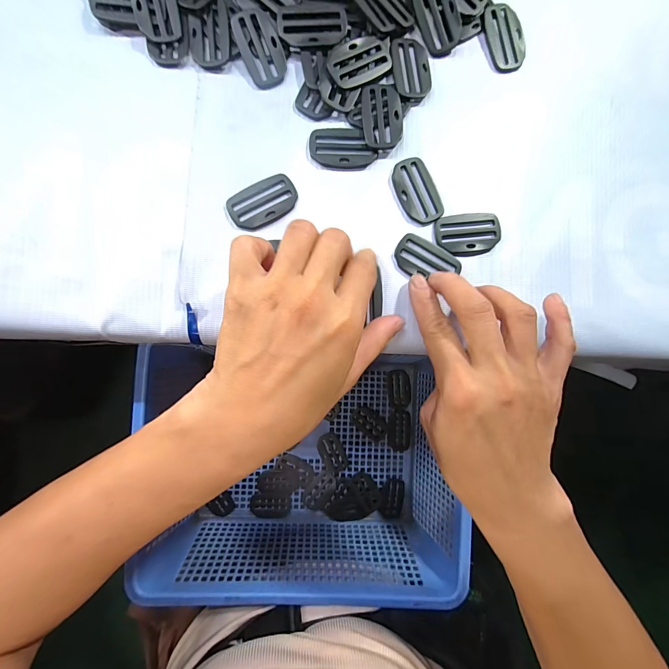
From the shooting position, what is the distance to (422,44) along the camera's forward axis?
238 millimetres

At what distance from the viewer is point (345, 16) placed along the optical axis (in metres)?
0.23

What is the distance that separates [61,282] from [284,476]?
0.961ft

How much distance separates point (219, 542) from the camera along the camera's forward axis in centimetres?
34.8

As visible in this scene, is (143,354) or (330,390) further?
(143,354)

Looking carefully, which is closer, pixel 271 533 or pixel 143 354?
pixel 143 354

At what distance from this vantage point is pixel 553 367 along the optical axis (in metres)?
0.19

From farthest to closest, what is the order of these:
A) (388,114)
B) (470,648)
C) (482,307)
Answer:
(470,648) → (388,114) → (482,307)

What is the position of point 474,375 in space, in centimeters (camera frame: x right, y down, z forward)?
(7.4, 2.2, 17.7)

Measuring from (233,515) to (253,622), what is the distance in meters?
0.11

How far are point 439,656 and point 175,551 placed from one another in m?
0.26

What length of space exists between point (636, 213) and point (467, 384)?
20.3cm

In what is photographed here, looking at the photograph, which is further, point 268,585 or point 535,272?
point 268,585

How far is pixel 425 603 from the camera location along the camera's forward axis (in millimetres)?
296

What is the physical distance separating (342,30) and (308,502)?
44.0 cm

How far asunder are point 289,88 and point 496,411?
0.804 ft

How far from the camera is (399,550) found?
351 millimetres

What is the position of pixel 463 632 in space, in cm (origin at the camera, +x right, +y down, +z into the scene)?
(11.5, 26.6, 29.7)

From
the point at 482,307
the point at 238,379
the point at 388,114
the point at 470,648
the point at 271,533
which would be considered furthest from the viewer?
the point at 271,533

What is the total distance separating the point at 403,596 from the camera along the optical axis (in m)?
0.30

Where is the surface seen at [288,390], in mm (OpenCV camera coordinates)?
(-22, 26, 155)

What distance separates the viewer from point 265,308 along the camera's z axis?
0.513ft

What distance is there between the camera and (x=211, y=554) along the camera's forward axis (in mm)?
332
